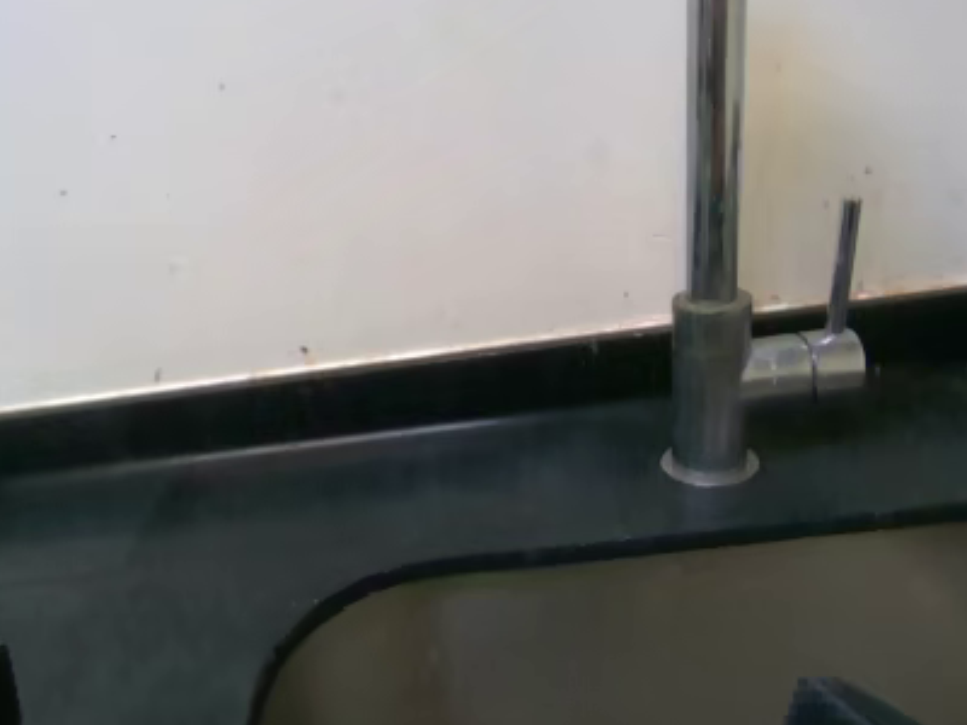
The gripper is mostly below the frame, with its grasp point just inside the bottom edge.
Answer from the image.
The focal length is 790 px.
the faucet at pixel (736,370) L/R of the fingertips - Right
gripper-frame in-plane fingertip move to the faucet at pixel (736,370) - 154 mm right, then 78 mm down
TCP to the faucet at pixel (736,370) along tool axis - 273 mm
